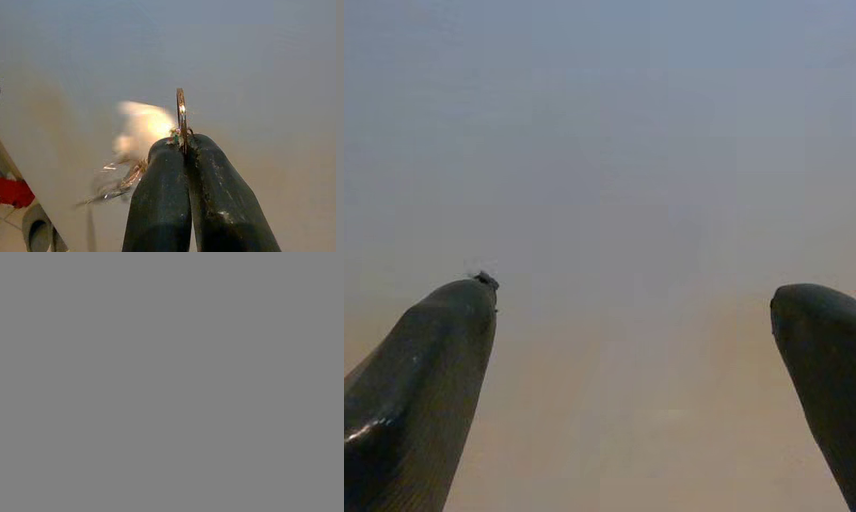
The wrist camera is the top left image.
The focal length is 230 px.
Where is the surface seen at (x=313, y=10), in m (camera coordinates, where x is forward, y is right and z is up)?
(0.122, 0.079, 0.063)

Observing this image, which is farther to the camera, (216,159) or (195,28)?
(195,28)

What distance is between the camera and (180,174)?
0.222 feet

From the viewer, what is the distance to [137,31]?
17.8 cm

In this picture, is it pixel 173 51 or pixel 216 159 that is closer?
pixel 216 159

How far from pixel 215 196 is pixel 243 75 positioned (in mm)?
118

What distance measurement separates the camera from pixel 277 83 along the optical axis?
15.1 centimetres

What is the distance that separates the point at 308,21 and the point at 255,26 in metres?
0.028

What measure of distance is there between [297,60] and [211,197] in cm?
11.9

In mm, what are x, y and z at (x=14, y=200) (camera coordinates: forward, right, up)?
(889, -610, -292)

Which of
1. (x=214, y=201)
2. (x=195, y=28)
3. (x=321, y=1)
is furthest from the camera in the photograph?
(x=195, y=28)

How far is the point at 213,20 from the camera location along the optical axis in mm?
147

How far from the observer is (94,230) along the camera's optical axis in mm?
440

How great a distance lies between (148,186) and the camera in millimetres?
64

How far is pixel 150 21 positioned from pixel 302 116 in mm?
128

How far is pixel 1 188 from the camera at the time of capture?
90.8 centimetres

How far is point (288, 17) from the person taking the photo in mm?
128

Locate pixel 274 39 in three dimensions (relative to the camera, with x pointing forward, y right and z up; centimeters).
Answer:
(13.8, 6.6, 5.3)

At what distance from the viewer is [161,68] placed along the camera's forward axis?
0.185 meters

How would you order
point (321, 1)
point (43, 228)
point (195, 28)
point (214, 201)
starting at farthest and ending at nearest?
point (43, 228)
point (195, 28)
point (321, 1)
point (214, 201)

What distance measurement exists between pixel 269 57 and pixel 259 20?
0.024m

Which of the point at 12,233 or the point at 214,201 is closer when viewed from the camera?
the point at 214,201
